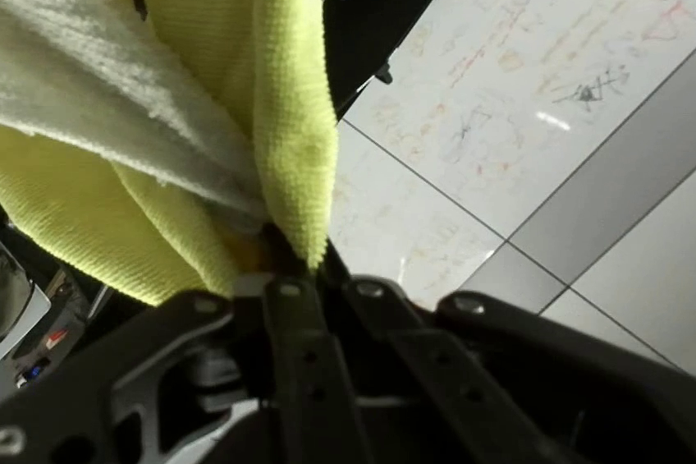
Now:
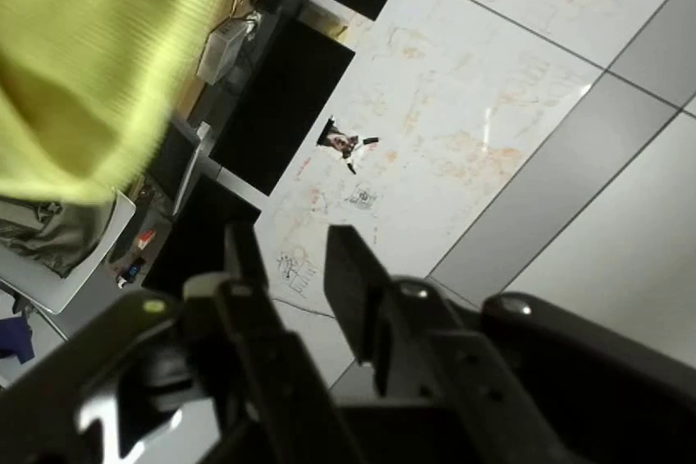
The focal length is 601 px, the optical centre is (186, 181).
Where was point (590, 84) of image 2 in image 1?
[492, 251]
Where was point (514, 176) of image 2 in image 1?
hidden
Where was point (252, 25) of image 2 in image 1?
hidden
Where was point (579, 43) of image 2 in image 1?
[484, 213]
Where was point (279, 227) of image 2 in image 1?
hidden
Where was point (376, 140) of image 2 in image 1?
hidden
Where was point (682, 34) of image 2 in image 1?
[571, 219]
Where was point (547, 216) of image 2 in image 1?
hidden
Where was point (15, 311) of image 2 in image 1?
out of view
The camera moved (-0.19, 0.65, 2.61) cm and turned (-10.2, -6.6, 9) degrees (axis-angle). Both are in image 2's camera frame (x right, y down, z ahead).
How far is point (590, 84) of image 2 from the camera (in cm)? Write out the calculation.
Same point in image 1: (492, 251)
Lens distortion: small
With the camera's turn undone = (492, 251) rotated by (10.2, 6.6, -9) degrees = (585, 87)
Disparity in x = 585 - 590 = -5 px, too small to triangulate
Depth ~ 247.8 cm
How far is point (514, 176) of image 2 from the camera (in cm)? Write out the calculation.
Same point in image 1: hidden, so can't triangulate
Depth ~ 273.1 cm
